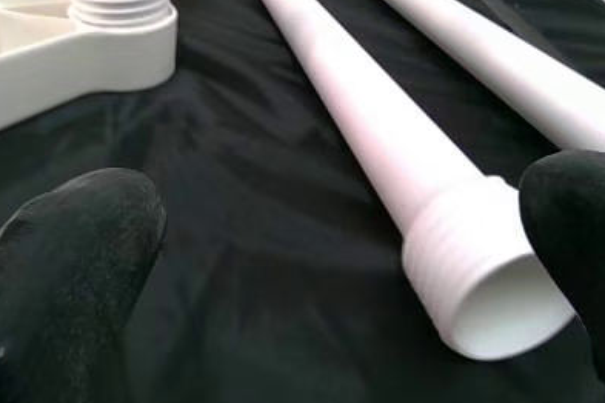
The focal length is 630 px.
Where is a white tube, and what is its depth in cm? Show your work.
Location: (562, 103)
Edge pixels: (547, 135), (579, 76)
Size in pixels = √((579 - 547)² + (135 - 76)²) = 67 px
True size ≈ 3.0 cm
Depth = focal length · true size / size in pixels = 630 · 3.0 / 67 = 28.2 cm
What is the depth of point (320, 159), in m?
0.284
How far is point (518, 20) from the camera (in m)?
0.502
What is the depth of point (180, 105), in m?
0.316
